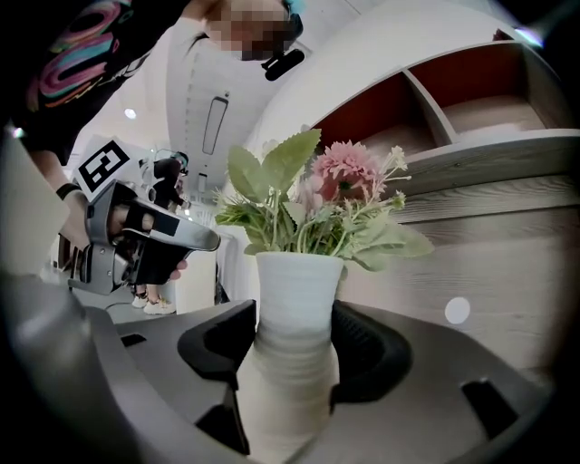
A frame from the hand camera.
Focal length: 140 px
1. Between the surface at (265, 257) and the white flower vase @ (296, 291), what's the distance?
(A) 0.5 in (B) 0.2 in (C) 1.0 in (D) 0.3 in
C
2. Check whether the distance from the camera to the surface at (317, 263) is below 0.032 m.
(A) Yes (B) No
B
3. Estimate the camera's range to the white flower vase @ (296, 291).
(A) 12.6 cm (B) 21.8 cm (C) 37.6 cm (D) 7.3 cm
D
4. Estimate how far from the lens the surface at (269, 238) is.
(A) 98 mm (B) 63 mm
A
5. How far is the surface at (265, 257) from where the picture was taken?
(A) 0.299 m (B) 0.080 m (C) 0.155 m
B
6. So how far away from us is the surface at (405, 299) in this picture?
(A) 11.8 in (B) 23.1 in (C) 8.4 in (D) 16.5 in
C
